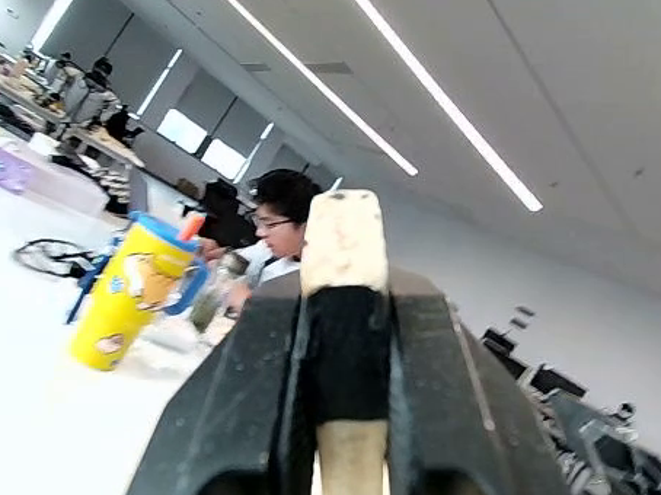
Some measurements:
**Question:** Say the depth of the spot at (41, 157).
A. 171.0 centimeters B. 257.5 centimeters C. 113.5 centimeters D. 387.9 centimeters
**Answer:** C.

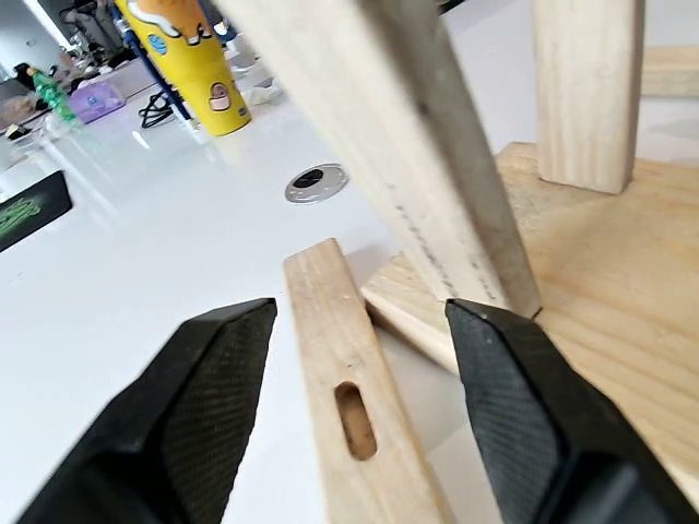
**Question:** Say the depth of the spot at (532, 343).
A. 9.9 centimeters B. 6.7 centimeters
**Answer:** B.

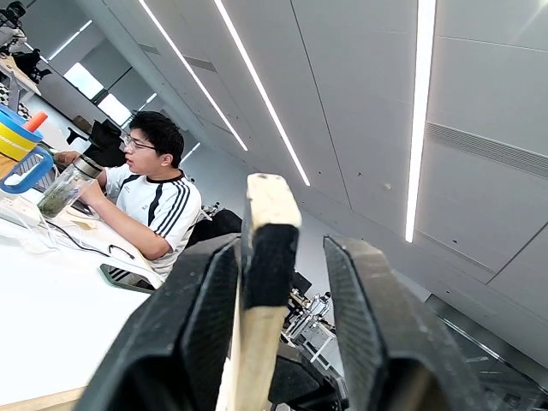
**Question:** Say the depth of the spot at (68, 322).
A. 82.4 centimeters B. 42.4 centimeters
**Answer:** B.

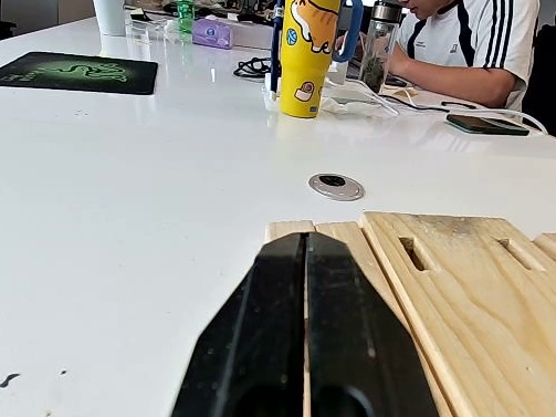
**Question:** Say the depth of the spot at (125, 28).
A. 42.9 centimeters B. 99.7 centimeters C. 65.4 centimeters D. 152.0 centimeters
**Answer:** B.

